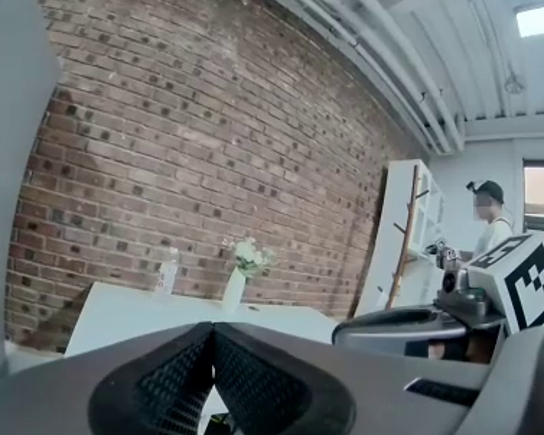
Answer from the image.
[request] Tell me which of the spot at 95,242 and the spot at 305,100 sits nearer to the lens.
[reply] The spot at 95,242.
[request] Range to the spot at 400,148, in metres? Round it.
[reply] About 2.1 m.
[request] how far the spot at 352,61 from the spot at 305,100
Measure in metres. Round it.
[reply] About 0.8 m.
